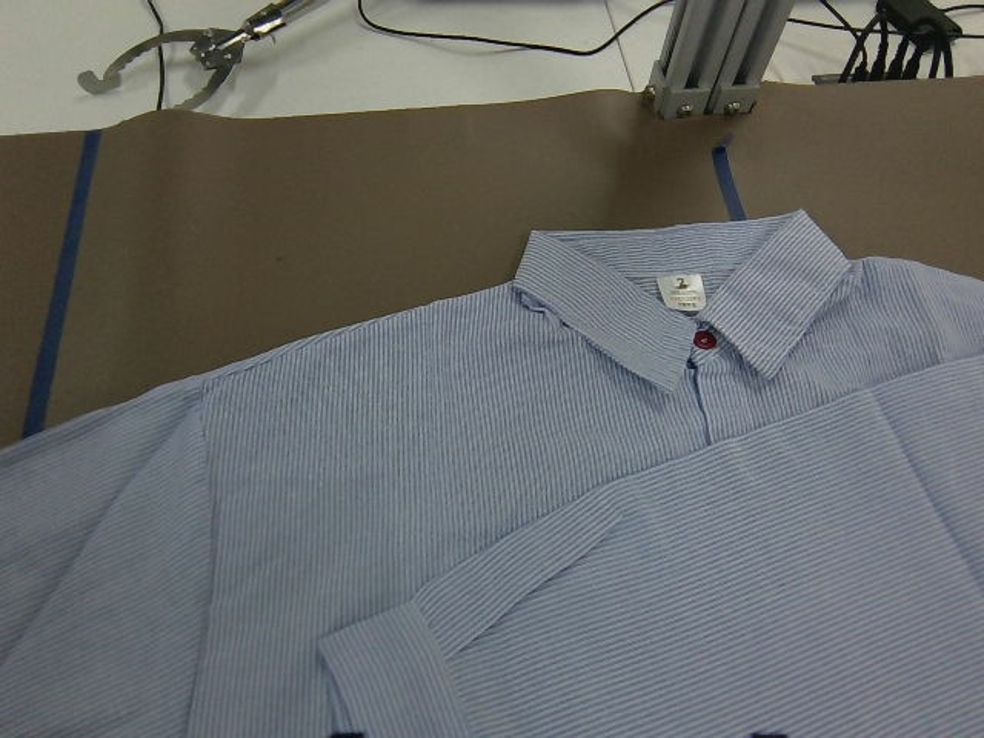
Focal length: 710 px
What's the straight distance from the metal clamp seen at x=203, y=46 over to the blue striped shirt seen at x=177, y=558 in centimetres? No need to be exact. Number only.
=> 48
